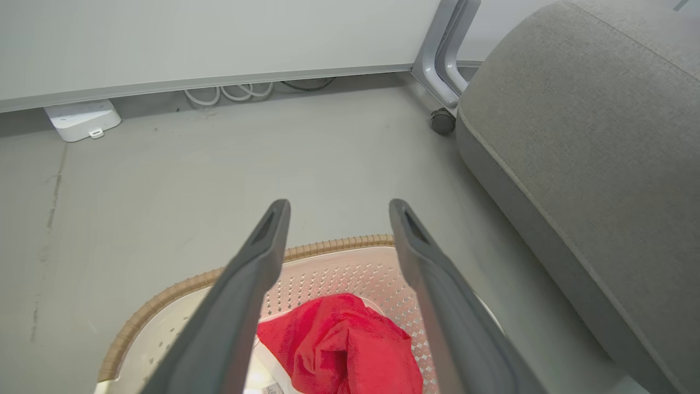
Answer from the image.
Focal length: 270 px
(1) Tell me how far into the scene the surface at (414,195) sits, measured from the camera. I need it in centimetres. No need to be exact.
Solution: 52 centimetres.
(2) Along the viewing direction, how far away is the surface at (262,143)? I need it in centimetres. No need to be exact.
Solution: 52 centimetres.
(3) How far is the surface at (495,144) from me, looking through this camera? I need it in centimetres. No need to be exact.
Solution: 44 centimetres.
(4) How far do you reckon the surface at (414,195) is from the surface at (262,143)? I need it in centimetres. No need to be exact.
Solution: 31 centimetres.
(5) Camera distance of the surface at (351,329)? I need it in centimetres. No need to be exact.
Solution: 26 centimetres.
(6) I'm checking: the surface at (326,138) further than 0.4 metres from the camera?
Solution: Yes.
